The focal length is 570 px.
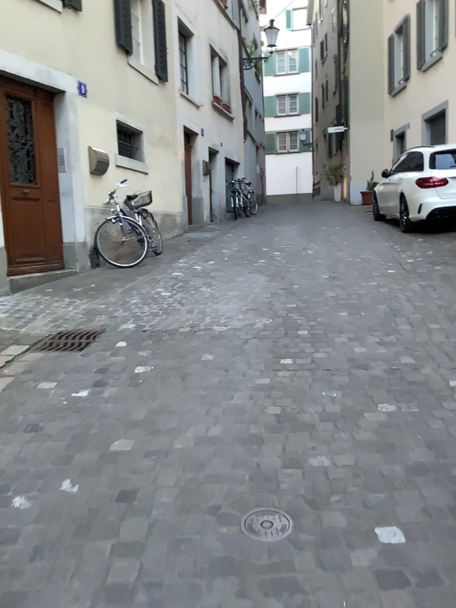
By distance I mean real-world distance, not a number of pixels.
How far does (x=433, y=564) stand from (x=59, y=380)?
234 centimetres

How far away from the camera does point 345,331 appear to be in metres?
4.08

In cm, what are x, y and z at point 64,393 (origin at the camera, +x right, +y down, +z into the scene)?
(-93, 51, 322)

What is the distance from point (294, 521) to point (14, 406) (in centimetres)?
177

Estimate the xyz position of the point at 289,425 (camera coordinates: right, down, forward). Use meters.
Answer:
(0.29, 0.58, 2.73)

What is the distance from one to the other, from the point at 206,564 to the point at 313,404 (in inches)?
49.4

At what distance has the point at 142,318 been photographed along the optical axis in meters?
4.66

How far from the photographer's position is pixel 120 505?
218 centimetres

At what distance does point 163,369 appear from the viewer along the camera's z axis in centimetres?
351

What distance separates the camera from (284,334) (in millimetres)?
4081

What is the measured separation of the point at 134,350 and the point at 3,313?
1647mm

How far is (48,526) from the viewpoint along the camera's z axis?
81.5 inches

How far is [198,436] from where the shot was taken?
8.76 feet

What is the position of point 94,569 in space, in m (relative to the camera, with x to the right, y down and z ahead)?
(-0.43, 0.86, 1.85)

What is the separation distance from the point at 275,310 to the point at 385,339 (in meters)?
1.09

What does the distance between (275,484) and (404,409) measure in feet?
2.92

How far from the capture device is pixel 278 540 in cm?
193

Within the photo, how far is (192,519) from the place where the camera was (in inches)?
81.5
